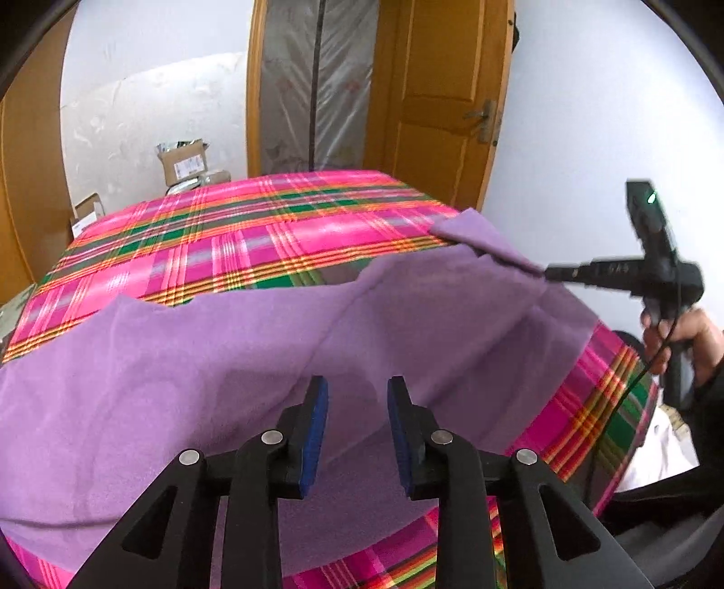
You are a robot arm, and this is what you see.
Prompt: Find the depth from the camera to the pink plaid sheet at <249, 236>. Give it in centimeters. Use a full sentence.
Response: The camera sees the pink plaid sheet at <249, 236> at a depth of 33.6 centimeters.

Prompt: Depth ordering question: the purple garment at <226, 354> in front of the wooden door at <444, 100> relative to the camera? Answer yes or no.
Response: yes

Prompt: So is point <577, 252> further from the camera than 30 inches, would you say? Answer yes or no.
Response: yes

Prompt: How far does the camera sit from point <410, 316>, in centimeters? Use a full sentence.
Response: Measured from the camera, point <410, 316> is 22.4 centimeters away.

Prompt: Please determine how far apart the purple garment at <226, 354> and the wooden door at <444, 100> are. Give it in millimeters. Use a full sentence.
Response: In the real scene, the purple garment at <226, 354> and the wooden door at <444, 100> are separated by 1350 millimeters, point to point.

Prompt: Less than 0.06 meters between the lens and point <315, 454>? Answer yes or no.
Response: no

